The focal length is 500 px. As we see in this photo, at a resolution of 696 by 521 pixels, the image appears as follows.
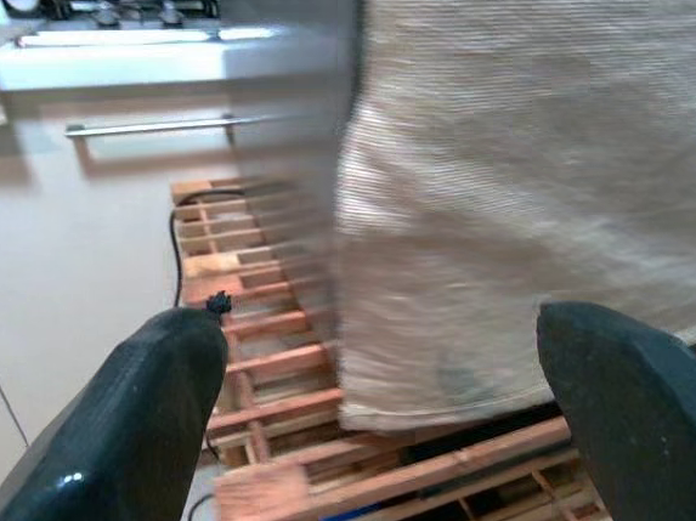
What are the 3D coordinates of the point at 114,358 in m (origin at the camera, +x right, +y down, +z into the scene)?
(-0.034, 0.014, 0.071)

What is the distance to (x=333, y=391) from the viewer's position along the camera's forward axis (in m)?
0.319

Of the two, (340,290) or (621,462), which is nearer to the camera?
(621,462)

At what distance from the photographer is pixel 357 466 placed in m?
0.287

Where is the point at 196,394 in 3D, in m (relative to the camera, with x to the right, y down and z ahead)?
(-0.026, 0.023, 0.084)

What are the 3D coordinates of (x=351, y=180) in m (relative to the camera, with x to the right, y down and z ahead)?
(0.001, -0.033, 0.206)

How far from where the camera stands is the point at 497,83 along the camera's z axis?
18.3cm

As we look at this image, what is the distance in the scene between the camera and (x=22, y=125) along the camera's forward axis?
21.71 inches

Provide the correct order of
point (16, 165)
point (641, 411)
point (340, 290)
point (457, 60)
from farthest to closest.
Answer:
point (16, 165) → point (340, 290) → point (457, 60) → point (641, 411)

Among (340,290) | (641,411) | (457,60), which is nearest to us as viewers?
(641,411)

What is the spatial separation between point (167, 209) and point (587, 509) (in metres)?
0.598

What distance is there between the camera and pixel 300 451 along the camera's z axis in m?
0.281

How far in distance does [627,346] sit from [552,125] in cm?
14.5

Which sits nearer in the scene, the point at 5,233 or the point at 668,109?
the point at 668,109

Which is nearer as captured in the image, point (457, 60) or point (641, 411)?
point (641, 411)

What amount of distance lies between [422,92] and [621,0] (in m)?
0.076

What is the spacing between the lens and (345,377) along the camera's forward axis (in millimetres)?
260

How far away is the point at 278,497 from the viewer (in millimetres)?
256

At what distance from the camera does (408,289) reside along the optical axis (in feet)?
0.745

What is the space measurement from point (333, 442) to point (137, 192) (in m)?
0.480

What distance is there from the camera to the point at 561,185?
21.3 cm

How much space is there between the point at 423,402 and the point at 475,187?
12.3cm

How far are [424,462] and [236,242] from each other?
0.981ft
